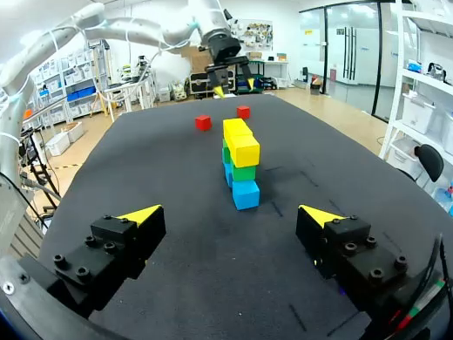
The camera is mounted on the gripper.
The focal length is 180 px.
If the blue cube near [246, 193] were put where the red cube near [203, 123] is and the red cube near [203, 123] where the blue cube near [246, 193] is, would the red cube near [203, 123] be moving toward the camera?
Yes
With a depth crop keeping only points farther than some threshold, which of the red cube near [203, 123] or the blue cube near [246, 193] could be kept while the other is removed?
The red cube
